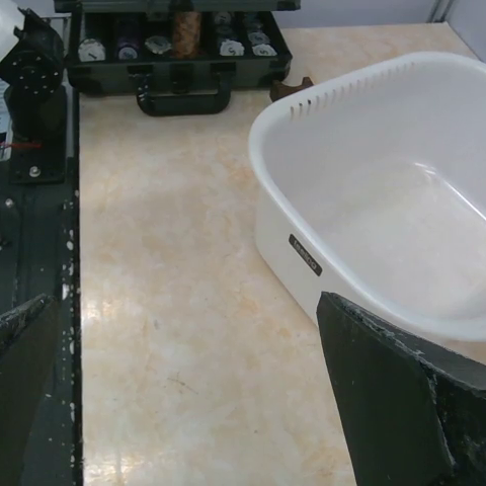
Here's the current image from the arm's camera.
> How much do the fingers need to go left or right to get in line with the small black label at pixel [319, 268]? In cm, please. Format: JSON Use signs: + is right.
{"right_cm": 10.9}
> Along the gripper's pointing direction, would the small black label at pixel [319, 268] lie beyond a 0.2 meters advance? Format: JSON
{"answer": false}
